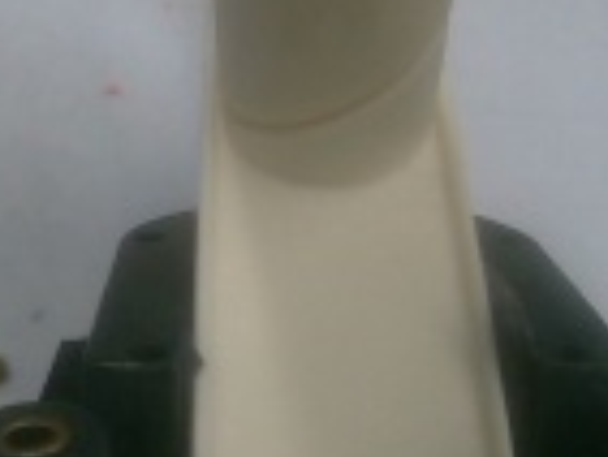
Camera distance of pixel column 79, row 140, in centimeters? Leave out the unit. 19.0
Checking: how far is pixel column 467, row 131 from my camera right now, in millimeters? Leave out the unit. 237
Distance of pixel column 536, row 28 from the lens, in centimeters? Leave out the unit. 27.6
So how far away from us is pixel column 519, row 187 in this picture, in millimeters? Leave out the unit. 231
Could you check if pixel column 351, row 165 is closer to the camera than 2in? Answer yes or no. no
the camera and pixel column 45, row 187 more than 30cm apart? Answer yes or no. no
